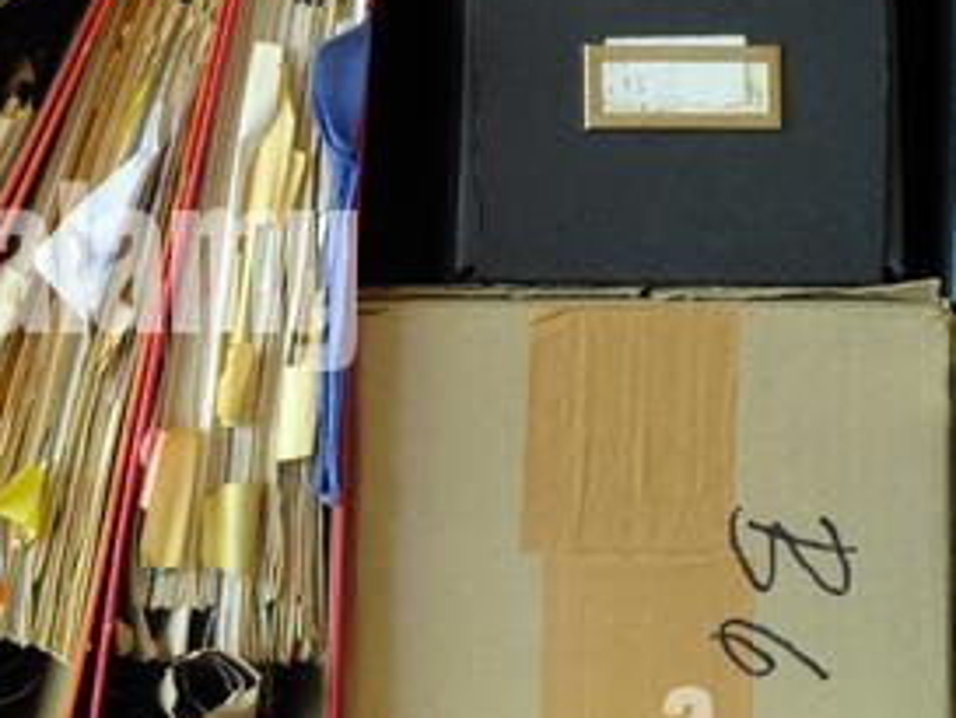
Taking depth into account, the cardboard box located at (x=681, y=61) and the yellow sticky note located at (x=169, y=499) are 24.2 centimeters apart.
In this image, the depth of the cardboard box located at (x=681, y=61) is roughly 101.1 centimeters.
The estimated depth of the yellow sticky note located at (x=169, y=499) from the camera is 97.9 centimeters.
